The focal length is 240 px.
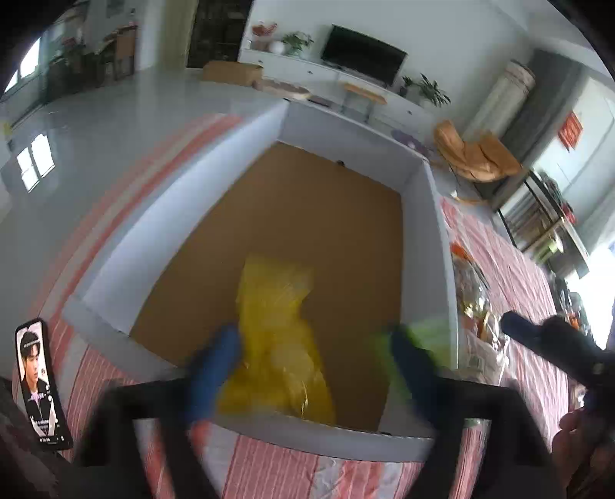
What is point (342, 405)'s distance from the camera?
0.718 ft

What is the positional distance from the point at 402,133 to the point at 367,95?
607 millimetres

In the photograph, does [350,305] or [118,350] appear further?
[350,305]

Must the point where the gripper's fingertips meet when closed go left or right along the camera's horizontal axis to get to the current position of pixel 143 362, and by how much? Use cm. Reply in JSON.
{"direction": "left", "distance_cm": 10.8}

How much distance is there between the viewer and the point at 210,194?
295mm

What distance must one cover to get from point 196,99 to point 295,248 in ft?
7.616

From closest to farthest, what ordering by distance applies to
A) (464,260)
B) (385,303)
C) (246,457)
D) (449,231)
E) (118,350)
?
(118,350) < (246,457) < (385,303) < (464,260) < (449,231)

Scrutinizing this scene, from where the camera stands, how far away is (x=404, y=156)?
0.424 m

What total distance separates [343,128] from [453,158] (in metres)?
1.680

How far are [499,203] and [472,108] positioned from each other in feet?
4.087

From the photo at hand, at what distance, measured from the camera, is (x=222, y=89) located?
1885 millimetres

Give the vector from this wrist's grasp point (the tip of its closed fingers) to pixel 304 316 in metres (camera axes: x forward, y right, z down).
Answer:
(0.136, -0.008, 0.027)

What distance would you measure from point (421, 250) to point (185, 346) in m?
0.321

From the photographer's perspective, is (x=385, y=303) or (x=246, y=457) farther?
(x=385, y=303)

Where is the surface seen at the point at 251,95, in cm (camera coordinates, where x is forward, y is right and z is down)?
(190.5, -61.0, -168.1)

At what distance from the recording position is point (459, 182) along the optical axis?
2.125 meters

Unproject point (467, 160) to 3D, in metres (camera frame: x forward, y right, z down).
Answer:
(1.541, 1.302, -0.853)

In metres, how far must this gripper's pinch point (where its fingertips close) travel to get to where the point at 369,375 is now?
0.164

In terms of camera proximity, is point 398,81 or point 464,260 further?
point 398,81

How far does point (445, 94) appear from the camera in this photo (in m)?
1.972

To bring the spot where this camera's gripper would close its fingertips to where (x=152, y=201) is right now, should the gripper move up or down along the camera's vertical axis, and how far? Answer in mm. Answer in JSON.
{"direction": "up", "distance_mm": 96}

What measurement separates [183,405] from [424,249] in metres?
0.321

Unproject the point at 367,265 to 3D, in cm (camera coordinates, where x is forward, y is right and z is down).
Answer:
(33.6, 8.0, 0.4)

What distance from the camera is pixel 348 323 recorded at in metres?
0.277

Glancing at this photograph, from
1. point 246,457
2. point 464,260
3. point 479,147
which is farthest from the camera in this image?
point 479,147

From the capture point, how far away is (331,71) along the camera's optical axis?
196.6cm

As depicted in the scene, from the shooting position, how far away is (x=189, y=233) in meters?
0.278
